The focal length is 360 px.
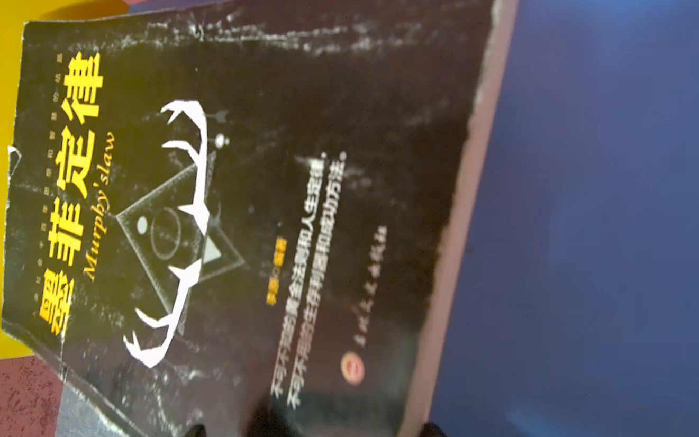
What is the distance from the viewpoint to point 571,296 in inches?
3.85

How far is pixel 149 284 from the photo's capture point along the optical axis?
11.7cm

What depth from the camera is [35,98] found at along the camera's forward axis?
157mm

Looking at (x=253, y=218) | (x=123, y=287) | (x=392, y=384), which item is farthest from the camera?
(x=123, y=287)

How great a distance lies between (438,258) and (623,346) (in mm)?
53

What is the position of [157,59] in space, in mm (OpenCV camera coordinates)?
(-69, -53, 123)

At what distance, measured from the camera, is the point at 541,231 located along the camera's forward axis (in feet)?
0.339

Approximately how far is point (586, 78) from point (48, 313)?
217 mm

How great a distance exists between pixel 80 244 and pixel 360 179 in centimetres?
12.9

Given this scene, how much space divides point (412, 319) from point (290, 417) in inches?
1.62

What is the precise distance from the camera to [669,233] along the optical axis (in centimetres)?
9.3

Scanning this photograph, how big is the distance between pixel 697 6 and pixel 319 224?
0.102 m

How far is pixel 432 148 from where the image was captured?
0.261ft

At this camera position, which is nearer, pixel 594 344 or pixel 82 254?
pixel 594 344

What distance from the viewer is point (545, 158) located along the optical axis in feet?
0.347

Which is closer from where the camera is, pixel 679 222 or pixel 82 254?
pixel 679 222

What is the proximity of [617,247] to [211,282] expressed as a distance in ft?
0.357

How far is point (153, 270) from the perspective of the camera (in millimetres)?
117

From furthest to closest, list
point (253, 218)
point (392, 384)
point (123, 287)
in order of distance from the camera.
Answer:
1. point (123, 287)
2. point (253, 218)
3. point (392, 384)

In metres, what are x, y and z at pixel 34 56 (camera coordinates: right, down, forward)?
(-0.152, -0.073, 0.160)

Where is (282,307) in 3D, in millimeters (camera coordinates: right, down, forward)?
(-18, 22, 92)

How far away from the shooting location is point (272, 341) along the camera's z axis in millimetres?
92

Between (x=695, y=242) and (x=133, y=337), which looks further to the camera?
(x=133, y=337)
